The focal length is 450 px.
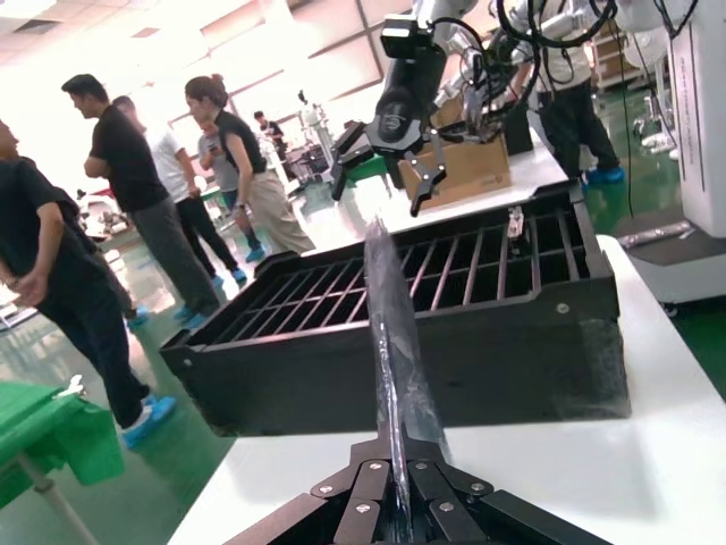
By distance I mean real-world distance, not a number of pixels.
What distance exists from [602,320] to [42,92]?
285.94 inches

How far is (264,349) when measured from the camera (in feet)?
1.814

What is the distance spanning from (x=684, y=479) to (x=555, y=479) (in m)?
0.102

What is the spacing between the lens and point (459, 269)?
2.150 ft

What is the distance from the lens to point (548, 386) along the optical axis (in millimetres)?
456

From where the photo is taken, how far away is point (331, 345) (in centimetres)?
51.7

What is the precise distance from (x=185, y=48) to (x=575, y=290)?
743.5cm

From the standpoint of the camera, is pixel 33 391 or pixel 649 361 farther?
pixel 33 391

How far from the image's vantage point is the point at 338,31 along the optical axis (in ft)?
22.722

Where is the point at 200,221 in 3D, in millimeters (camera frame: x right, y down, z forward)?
(-1336, -402, 3697)

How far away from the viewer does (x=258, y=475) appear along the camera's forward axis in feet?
1.874

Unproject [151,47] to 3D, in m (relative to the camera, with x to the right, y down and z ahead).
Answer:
(-2.997, -3.192, 6.307)

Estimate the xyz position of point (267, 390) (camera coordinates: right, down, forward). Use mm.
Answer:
(-124, 158, 587)

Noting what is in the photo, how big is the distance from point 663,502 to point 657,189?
295.4cm

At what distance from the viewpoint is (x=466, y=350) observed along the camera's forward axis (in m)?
0.465

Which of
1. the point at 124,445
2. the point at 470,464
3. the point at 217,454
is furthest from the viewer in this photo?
the point at 124,445

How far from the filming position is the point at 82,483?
1.059 metres

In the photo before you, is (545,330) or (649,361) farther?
(649,361)

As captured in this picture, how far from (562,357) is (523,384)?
52 millimetres

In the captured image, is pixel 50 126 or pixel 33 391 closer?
pixel 33 391

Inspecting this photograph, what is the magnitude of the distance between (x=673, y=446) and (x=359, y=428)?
0.336 metres

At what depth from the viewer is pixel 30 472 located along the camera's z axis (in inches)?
46.74

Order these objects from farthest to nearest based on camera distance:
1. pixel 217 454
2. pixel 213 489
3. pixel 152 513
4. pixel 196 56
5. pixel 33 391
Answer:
pixel 196 56
pixel 217 454
pixel 152 513
pixel 33 391
pixel 213 489
